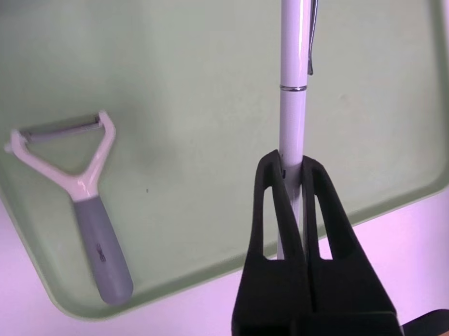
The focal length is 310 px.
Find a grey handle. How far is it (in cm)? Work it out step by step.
Position in the image: (104, 253)
Endpoints: (84, 200), (122, 303)
Apparent size = sqrt((122 - 84)^2 + (303 - 200)^2) = 110 px
Actual size ≈ 8.2 cm
Distance = focal length * actual size / apparent size = 310 * 8.2 / 110 = 23.1 cm
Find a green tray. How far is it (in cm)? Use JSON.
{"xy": [168, 61], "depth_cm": 23.5}
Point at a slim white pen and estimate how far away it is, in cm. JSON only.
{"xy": [297, 22], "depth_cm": 9.0}
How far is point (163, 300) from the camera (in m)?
0.264
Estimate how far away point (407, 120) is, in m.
0.296
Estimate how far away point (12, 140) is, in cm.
21.3
